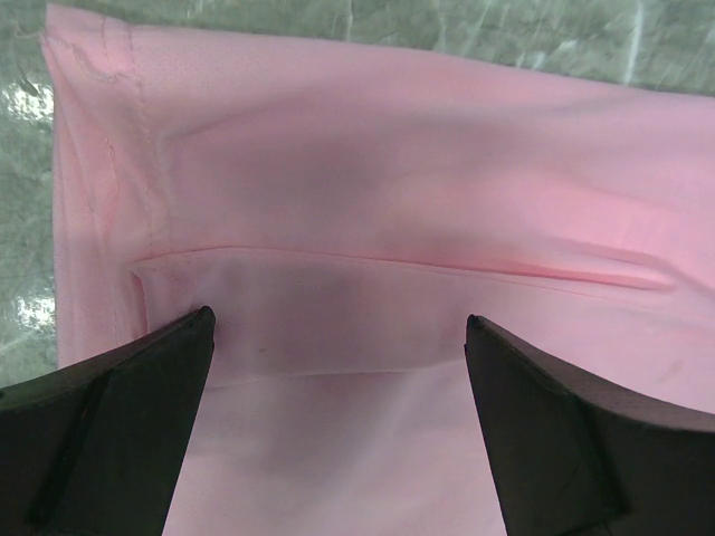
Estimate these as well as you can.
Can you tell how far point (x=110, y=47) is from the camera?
12.5 cm

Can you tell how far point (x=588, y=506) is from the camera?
7.1 cm

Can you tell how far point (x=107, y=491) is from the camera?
8.7 cm

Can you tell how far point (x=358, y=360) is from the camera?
17.4 cm

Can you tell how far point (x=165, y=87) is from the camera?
12.9 cm

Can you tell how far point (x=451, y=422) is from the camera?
20.0 cm

